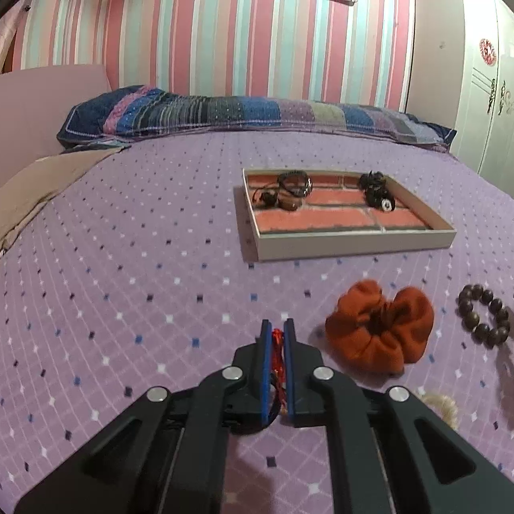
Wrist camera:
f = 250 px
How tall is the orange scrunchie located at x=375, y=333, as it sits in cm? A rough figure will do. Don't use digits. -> six centimetres
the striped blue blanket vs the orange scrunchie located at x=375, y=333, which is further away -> the striped blue blanket
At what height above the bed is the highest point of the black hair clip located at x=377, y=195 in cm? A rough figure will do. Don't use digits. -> four centimetres
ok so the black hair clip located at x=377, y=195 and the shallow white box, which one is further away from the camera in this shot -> the black hair clip
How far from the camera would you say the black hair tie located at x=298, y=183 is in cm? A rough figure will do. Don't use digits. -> forty-six centimetres
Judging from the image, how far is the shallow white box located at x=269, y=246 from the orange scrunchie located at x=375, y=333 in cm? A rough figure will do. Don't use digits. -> fifteen centimetres
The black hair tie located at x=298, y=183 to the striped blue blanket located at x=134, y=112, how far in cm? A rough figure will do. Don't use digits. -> one hundred two centimetres
